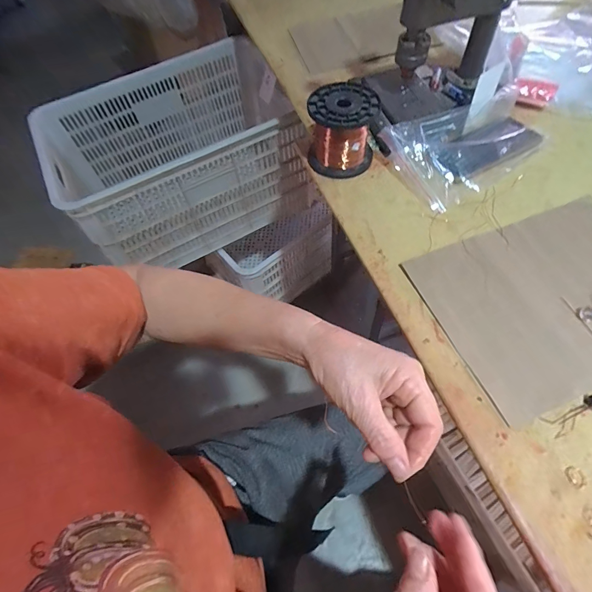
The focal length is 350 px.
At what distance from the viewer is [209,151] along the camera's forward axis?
75.0 cm

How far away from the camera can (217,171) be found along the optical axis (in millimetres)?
792

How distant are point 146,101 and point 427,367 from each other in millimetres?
983

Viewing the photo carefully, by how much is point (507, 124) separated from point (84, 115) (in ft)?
3.086

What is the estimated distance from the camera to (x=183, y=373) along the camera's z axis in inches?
44.97

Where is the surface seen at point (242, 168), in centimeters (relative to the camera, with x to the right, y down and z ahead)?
(-12.4, -29.7, 82.0)

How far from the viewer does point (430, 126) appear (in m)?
0.520

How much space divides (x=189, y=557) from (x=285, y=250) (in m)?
0.789

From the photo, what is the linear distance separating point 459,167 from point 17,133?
775 millimetres

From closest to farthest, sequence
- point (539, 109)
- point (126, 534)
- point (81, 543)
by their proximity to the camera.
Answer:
point (81, 543), point (126, 534), point (539, 109)

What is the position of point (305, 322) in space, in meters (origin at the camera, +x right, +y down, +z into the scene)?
(0.008, 0.022, 0.293)

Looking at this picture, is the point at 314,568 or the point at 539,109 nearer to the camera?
the point at 539,109

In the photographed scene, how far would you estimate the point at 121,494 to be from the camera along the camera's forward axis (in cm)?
26.8

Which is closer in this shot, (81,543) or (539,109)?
(81,543)

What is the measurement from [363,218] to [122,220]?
54.0 centimetres

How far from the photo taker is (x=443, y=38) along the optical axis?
0.693 meters

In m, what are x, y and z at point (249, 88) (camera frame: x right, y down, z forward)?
(-0.146, -0.646, 1.100)

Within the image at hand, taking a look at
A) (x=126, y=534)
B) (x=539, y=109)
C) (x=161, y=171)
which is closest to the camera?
(x=126, y=534)

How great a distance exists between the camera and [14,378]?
230 millimetres

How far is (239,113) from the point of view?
1156 mm

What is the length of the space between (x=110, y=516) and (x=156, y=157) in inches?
41.33

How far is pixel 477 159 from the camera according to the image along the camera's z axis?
19.83 inches

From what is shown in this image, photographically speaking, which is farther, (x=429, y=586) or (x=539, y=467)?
(x=539, y=467)
